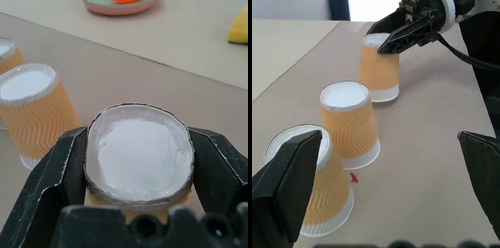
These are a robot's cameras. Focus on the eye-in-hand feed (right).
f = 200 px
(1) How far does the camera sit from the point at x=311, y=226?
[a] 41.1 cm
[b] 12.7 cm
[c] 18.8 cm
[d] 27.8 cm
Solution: [c] 18.8 cm
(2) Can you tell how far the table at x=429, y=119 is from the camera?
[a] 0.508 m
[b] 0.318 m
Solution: [b] 0.318 m
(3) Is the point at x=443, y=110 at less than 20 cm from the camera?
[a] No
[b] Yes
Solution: [a] No
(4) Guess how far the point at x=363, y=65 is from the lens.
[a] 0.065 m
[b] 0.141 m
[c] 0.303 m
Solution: [c] 0.303 m
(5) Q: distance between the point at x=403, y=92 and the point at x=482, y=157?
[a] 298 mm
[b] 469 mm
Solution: [a] 298 mm
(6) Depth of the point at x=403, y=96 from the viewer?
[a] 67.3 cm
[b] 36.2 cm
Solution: [b] 36.2 cm
